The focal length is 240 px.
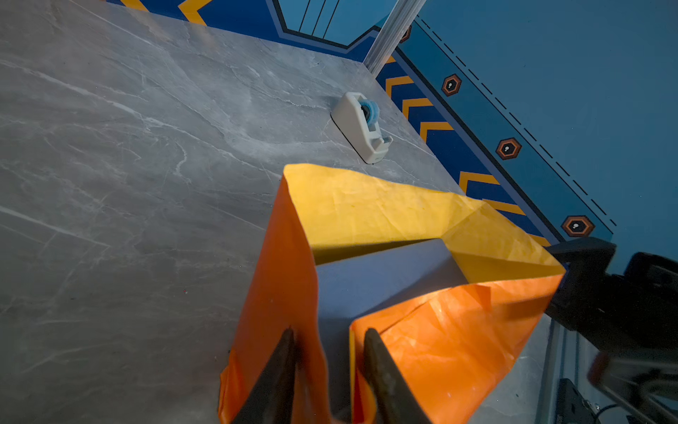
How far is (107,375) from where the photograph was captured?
5.82 inches

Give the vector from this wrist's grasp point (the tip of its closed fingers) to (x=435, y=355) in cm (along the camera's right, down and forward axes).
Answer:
(5.0, 1.6, 1.9)

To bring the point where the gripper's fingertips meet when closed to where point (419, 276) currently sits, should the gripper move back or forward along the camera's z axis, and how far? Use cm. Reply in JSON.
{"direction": "forward", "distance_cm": 4.6}

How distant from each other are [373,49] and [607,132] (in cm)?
54.6

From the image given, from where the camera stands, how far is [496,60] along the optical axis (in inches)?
20.51

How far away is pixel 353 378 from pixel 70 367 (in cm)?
17.9

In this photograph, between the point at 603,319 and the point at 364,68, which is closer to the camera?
the point at 603,319

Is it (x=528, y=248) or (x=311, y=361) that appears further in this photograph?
(x=528, y=248)

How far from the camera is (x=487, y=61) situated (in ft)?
1.745

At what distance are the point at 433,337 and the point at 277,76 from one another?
43.2 cm

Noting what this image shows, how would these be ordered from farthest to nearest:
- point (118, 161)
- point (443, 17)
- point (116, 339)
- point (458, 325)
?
point (443, 17) → point (118, 161) → point (116, 339) → point (458, 325)

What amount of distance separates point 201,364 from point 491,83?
68.8 centimetres

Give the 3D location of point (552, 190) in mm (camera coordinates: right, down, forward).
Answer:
(465, -34, 500)

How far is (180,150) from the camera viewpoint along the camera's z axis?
25.1 centimetres

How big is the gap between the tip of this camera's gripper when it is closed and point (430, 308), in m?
0.052

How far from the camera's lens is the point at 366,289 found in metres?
0.117

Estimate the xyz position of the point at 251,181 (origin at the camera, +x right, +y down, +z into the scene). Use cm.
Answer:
(-9.3, -2.8, 27.6)

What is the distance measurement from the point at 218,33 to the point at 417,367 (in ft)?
1.646

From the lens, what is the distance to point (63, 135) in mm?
204

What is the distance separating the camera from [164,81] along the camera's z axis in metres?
0.288

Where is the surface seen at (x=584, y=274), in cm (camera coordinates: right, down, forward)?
(18.3, 4.5, 17.2)

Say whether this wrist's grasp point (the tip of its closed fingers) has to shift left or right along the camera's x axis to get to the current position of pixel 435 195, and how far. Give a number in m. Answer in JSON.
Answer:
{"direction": "right", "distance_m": 0.078}

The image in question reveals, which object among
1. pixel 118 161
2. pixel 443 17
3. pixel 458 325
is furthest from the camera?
pixel 443 17

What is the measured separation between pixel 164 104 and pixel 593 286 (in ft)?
1.401

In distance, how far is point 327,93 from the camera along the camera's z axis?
47.5 cm

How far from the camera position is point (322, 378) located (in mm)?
71

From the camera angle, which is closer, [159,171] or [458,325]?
[458,325]
